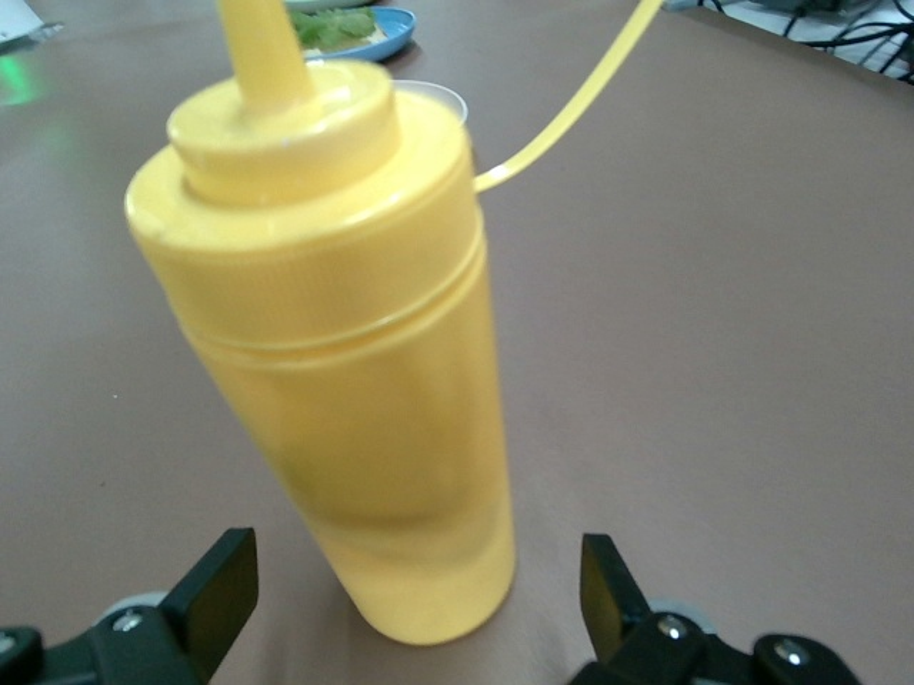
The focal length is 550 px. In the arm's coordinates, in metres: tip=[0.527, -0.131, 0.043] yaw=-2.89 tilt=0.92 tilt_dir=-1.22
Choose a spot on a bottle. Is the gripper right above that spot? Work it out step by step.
Bottle: pixel (306, 217)
Spot straight below the gripper: (424, 545)
Gap right in the picture: about 0.003 m
Gap up in the picture: about -0.005 m (measured parallel to the ground, though from here the point appears above the landing spot)
Picture right, in the arm's axes = (cos(yaw), sin(yaw)) = (cos(-2.89), sin(-2.89)) = (-0.969, -0.249)
Picture up, in the arm's axes = (-sin(yaw), cos(yaw)) = (0.249, -0.969)
Move = gap right * picture right + gap up * picture up = 0.003 * (-0.969, -0.249) + (-0.005) * (0.249, -0.969) = (-0.004, 0.004) m
Target = tip + move = (0.527, -0.131) + (-0.004, 0.004) = (0.523, -0.127) m
Distance to move = sqrt((-0.004)^2 + 0.004^2) = 0.006 m
Lined up (within 0.02 m)? 0.006 < 0.02, so yes
